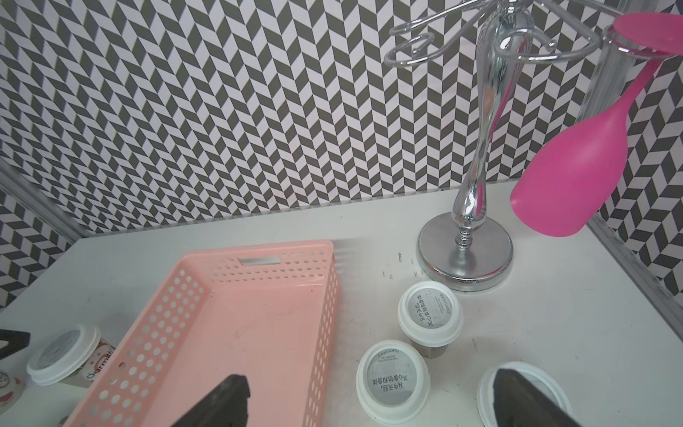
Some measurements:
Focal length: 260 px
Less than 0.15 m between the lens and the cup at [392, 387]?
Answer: No.
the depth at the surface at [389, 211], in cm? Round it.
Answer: 53 cm from the camera.
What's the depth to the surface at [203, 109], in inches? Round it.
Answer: It's 20 in away.
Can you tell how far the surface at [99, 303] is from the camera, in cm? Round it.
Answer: It's roughly 49 cm from the lens.
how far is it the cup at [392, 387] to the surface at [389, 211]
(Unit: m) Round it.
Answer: About 0.33 m apart.
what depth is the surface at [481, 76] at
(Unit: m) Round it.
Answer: It's about 0.26 m away.
